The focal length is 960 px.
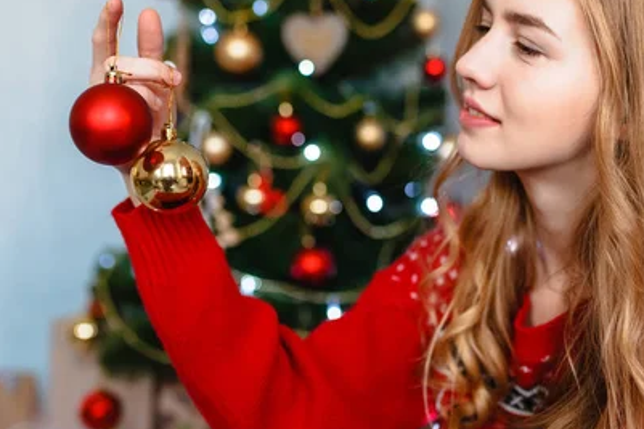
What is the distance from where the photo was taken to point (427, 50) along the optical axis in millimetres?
2272

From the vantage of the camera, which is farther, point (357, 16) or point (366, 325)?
point (357, 16)

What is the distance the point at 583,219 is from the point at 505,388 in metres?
0.24

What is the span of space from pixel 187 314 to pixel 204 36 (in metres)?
1.11

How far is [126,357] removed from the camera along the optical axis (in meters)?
2.08

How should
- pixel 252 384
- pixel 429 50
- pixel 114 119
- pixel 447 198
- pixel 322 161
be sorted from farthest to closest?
1. pixel 429 50
2. pixel 322 161
3. pixel 447 198
4. pixel 252 384
5. pixel 114 119

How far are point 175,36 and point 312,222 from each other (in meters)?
0.52

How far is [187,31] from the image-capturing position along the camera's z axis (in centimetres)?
207

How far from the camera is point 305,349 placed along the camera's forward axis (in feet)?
4.01

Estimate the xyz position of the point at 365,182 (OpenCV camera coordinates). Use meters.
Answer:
(0.09, -0.07, 2.05)

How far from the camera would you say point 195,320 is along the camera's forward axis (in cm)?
107

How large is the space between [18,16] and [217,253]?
183 centimetres

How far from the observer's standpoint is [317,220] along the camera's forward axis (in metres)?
1.96

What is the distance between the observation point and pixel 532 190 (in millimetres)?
1144

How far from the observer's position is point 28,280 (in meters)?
2.75

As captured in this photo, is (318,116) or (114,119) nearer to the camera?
(114,119)

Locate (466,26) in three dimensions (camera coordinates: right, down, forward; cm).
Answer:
(18, -23, 119)

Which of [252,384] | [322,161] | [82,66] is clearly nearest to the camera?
[252,384]

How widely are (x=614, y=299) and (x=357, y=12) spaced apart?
4.04ft

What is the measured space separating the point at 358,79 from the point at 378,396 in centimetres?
105

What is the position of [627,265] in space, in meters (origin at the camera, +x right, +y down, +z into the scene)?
(0.33, 0.05, 1.02)

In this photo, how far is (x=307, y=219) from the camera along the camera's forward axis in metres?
1.97

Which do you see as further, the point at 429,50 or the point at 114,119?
the point at 429,50
